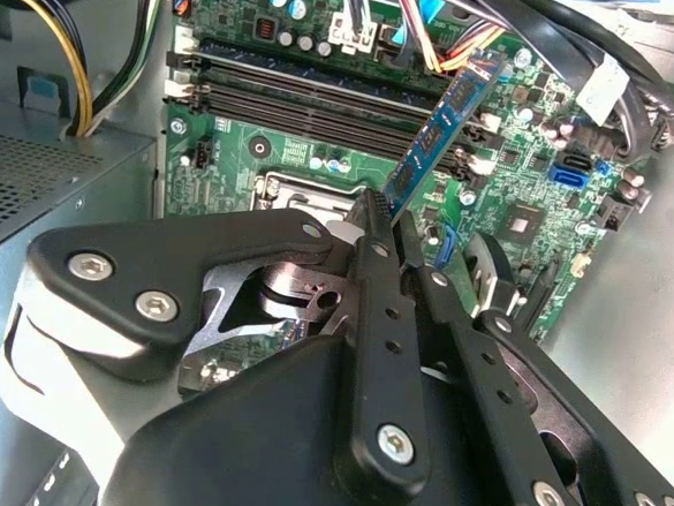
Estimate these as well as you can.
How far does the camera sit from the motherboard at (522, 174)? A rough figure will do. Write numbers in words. Two hundred thirty-seven millimetres.
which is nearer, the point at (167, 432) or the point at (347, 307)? The point at (167, 432).
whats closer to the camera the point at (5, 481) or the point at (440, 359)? The point at (440, 359).
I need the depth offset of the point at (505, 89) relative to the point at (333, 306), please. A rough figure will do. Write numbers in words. One hundred millimetres.
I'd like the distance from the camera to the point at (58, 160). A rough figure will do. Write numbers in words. Two hundred nine millimetres.
